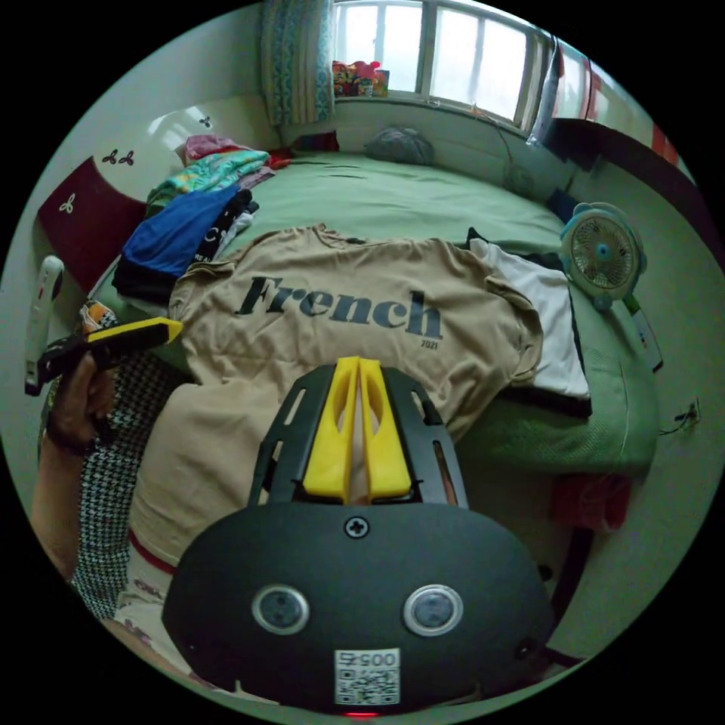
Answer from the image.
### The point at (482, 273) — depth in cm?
The point at (482, 273) sits about 33.8 centimeters away.

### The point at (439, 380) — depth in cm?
The point at (439, 380) sits about 29.0 centimeters away.

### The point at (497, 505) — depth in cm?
The point at (497, 505) sits about 59.6 centimeters away.

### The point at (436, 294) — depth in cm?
The point at (436, 294) sits about 36.0 centimeters away.

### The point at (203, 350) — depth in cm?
The point at (203, 350) sits about 34.5 centimeters away.

